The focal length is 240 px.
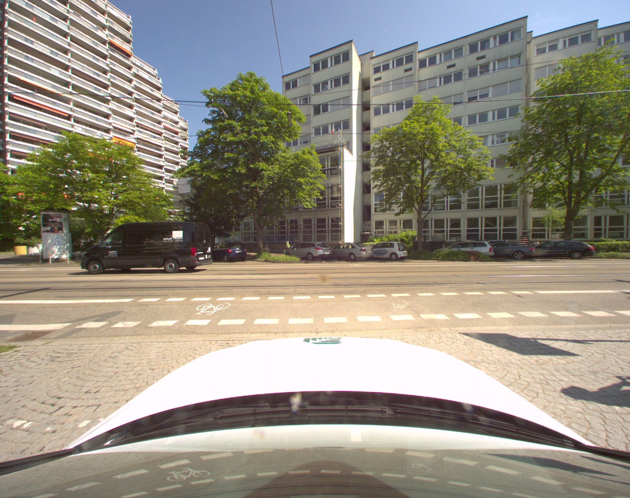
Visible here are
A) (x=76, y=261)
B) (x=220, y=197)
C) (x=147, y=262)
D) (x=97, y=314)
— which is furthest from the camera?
(x=76, y=261)

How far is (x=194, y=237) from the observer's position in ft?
38.1

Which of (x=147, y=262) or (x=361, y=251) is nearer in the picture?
(x=147, y=262)

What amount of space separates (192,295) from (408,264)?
12511mm

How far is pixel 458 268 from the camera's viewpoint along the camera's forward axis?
1258 centimetres

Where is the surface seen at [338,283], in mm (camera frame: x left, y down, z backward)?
(-700, 1281, -8536)

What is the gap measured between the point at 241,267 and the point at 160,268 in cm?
422

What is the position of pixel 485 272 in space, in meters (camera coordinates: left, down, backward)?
(-7.75, 1.14, -10.98)

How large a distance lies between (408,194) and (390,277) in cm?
1002

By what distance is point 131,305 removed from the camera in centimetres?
613

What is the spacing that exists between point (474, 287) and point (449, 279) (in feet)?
4.99

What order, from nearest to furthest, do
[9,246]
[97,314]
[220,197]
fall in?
[97,314], [220,197], [9,246]

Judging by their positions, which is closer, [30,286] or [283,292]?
[283,292]

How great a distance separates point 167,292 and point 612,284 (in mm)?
14751

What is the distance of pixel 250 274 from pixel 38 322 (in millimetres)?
6800

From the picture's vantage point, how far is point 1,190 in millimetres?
28733

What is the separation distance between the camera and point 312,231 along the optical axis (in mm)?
27982

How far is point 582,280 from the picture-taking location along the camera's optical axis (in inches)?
344

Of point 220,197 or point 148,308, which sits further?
point 220,197

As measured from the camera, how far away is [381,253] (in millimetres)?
18918

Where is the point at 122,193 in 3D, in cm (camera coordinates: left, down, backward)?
(1751, -473, -2097)

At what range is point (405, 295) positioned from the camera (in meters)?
6.71

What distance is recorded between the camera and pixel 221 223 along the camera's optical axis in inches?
853
